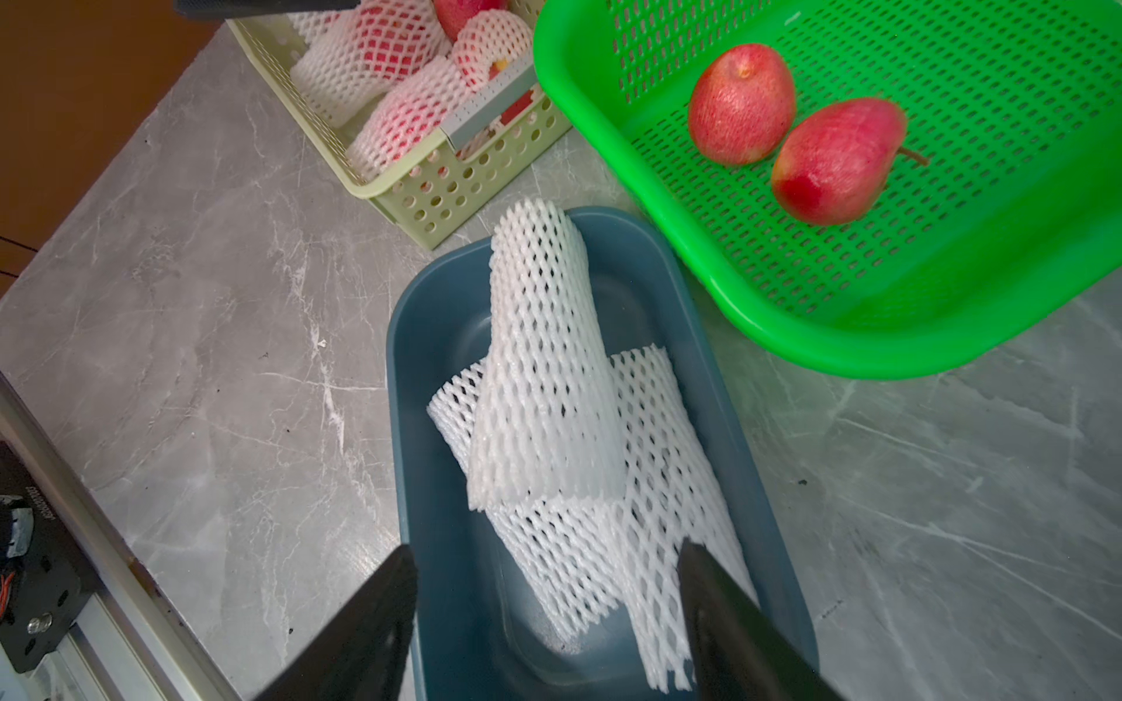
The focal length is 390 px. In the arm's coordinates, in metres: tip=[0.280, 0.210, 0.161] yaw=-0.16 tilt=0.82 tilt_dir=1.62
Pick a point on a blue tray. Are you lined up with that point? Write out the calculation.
Blue tray: at (488, 651)
Going straight down, the gripper lands at: (597, 527)
Error right in the picture: about -0.067 m
Error up in the picture: about -0.064 m
Picture right, in the arm's axes = (cos(yaw), sin(yaw)) = (cos(-0.16), sin(-0.16)) = (0.987, -0.159)
Picture up, in the arm's axes = (-sin(yaw), cos(yaw)) = (0.159, 0.987)
Move = error right * picture right + error up * picture up = -0.067 * (0.987, -0.159) + (-0.064) * (0.159, 0.987) = (-0.076, -0.053) m
Target = tip + move = (0.280, 0.210) + (-0.076, -0.053) = (0.204, 0.157) m
Length of the move = sqrt((-0.076)^2 + (-0.053)^2) = 0.093 m
Lined up (within 0.02 m)? 0.093 >= 0.02, so no
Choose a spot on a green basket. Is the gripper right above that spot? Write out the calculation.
Green basket: at (890, 295)
Going straight down, the gripper lands at: (597, 527)
Error right in the picture: about 0.169 m
Error up in the picture: about 0.114 m
Picture right, in the arm's axes = (cos(yaw), sin(yaw)) = (cos(-0.16), sin(-0.16)) = (0.987, -0.159)
Picture up, in the arm's axes = (-sin(yaw), cos(yaw)) = (0.159, 0.987)
Move = error right * picture right + error up * picture up = 0.169 * (0.987, -0.159) + 0.114 * (0.159, 0.987) = (0.185, 0.086) m
Target = tip + move = (0.280, 0.210) + (0.185, 0.086) = (0.465, 0.296) m
Length of the move = sqrt(0.185^2 + 0.086^2) = 0.204 m
Lined up (within 0.02 m)? 0.204 >= 0.02, so no
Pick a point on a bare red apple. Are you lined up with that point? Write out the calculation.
Bare red apple: at (742, 103)
Going straight down, the gripper lands at: (597, 527)
Error right in the picture: about 0.095 m
Error up in the picture: about 0.217 m
Picture right, in the arm's axes = (cos(yaw), sin(yaw)) = (cos(-0.16), sin(-0.16)) = (0.987, -0.159)
Picture up, in the arm's axes = (-sin(yaw), cos(yaw)) = (0.159, 0.987)
Move = error right * picture right + error up * picture up = 0.095 * (0.987, -0.159) + 0.217 * (0.159, 0.987) = (0.128, 0.199) m
Target = tip + move = (0.280, 0.210) + (0.128, 0.199) = (0.408, 0.409) m
Length of the move = sqrt(0.128^2 + 0.199^2) = 0.237 m
Lined up (within 0.02 m)? 0.237 >= 0.02, so no
